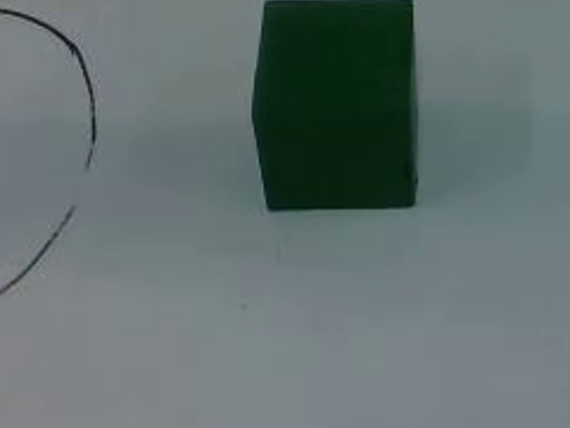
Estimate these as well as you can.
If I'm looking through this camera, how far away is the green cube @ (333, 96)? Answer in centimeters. about 43.6 cm
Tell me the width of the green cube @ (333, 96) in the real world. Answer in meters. about 0.049 m
